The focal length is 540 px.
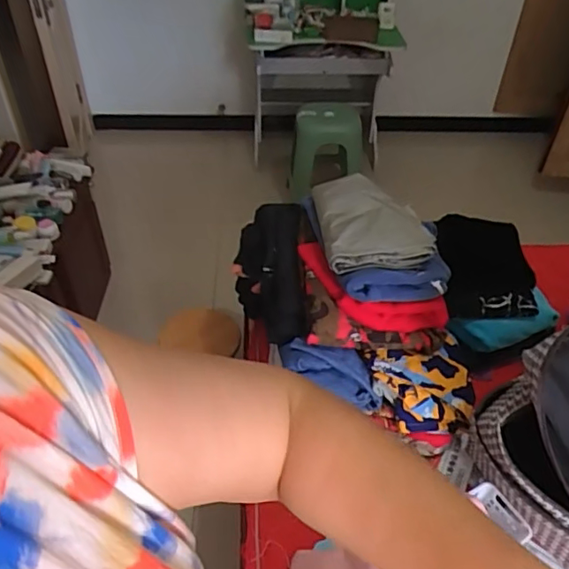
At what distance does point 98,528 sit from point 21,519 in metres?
0.040

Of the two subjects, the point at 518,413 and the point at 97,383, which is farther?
the point at 518,413

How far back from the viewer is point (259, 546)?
1.064 m

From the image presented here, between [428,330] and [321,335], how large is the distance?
251mm

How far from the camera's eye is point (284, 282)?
1383 millimetres

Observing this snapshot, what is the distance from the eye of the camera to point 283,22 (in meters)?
2.407

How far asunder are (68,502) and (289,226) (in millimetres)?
1281

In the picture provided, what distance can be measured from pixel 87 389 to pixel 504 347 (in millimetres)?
1236

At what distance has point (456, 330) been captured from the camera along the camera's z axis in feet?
4.365

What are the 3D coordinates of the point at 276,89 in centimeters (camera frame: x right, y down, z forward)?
(-3.8, -100.5, 281.5)

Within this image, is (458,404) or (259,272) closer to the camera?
(458,404)

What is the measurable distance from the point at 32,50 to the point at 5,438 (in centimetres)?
253.5

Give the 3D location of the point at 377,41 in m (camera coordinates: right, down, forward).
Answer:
(0.399, -1.041, 2.328)

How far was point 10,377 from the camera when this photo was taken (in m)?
0.238

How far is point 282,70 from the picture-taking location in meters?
2.564

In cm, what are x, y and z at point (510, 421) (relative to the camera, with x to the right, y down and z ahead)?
(42.3, 25.7, 101.1)

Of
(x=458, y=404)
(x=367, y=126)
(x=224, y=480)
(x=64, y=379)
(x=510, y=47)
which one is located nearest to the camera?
(x=64, y=379)

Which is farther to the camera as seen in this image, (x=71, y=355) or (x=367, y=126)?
(x=367, y=126)

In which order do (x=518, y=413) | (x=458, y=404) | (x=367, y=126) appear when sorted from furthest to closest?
(x=367, y=126), (x=458, y=404), (x=518, y=413)

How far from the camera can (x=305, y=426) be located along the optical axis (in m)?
0.386

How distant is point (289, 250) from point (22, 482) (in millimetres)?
1196

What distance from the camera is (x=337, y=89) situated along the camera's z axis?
271.3cm

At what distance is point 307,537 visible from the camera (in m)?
1.054
